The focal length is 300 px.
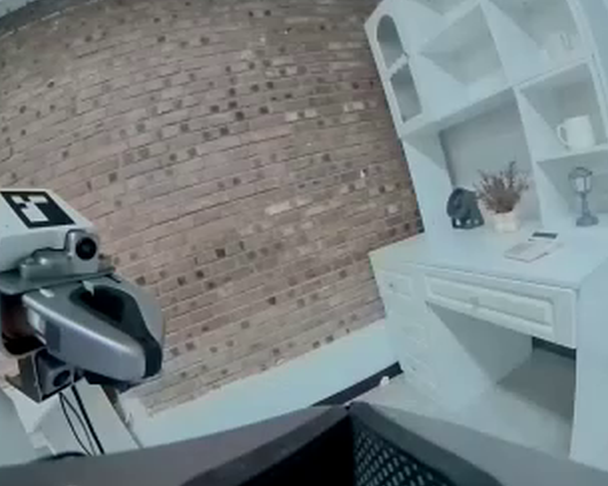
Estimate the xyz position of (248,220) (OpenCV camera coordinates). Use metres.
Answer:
(-0.263, -0.108, 1.419)

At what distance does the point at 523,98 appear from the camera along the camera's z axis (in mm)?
779

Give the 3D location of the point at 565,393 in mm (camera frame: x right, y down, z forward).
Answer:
(1106, 648, 905)

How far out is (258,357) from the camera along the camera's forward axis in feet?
4.72

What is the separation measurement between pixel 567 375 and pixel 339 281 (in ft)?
4.01

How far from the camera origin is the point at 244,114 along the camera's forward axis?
1.40 metres

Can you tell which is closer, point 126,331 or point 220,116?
point 126,331

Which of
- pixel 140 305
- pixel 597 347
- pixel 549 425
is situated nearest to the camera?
pixel 140 305

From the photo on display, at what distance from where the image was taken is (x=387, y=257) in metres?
1.28

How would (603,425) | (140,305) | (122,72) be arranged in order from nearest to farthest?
(140,305), (603,425), (122,72)

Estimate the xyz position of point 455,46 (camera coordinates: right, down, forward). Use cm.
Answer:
(64.5, -89.7, 111.2)

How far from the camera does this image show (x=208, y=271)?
54.21 inches

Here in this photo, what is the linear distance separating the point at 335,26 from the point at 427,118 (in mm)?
811

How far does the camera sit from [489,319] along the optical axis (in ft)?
2.43

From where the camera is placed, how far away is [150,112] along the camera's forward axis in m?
1.29

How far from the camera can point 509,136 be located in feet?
3.64

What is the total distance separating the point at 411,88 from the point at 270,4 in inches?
34.87

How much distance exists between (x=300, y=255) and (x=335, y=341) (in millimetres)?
497

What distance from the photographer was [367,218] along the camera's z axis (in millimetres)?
1575

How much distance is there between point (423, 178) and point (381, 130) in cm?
36.2

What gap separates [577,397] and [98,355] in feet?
2.99

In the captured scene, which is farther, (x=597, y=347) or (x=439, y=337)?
(x=439, y=337)

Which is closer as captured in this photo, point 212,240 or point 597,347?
point 597,347
